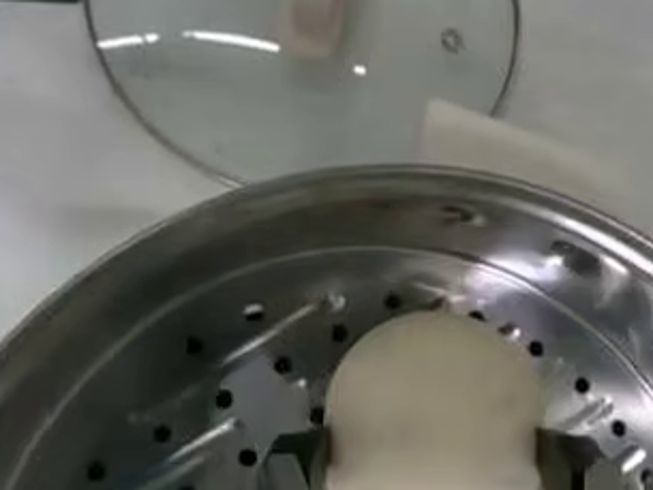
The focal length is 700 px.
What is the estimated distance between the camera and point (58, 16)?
18.07 inches

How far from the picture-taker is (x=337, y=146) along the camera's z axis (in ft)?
1.452

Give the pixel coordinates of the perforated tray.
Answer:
(168, 471)

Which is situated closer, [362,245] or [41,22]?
[362,245]

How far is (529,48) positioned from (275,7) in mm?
174

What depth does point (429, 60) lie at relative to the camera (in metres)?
0.464

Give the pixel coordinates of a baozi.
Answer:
[431,414]

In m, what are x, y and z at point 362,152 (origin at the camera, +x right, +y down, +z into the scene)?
(0.024, -0.057, 0.441)

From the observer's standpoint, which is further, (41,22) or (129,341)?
(41,22)

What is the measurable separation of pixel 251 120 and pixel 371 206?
203mm

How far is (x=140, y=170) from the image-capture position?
434 millimetres

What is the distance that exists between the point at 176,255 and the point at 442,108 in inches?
9.81

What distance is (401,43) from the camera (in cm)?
46.7

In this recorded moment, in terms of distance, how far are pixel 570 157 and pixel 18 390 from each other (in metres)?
0.361

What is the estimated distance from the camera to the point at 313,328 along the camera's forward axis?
27.1cm

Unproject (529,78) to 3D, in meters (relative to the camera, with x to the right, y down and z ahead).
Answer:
(0.140, -0.114, 0.472)

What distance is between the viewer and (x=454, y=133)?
449 mm

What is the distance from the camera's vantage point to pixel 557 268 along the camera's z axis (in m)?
0.259
